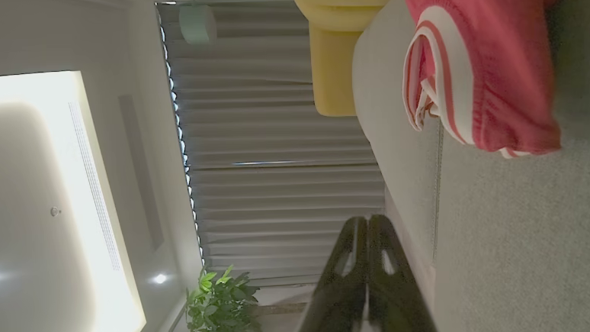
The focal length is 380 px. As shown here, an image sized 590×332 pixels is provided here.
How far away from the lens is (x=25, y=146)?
2.610 meters

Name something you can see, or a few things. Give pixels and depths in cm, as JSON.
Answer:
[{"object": "leafy green potted plant", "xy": [221, 308], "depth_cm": 349.8}]

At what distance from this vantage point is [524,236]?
19.7cm

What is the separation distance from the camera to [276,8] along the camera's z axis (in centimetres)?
361.6

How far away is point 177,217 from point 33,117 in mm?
1829

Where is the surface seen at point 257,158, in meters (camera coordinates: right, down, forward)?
(-0.373, -0.073, 4.017)

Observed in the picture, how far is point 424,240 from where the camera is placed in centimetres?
63.9

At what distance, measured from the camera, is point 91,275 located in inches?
123.51

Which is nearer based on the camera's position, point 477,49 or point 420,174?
point 477,49

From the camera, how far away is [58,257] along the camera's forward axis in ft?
9.242

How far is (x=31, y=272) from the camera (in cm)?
260.1

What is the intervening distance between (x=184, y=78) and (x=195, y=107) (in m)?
0.279

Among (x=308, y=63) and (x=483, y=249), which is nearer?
(x=483, y=249)

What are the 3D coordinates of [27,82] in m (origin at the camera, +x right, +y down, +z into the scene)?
(-1.623, -0.506, 2.630)

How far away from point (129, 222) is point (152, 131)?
91.8 centimetres

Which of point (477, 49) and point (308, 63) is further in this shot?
point (308, 63)

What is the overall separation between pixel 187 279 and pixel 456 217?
4.529 meters

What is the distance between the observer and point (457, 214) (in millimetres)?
316
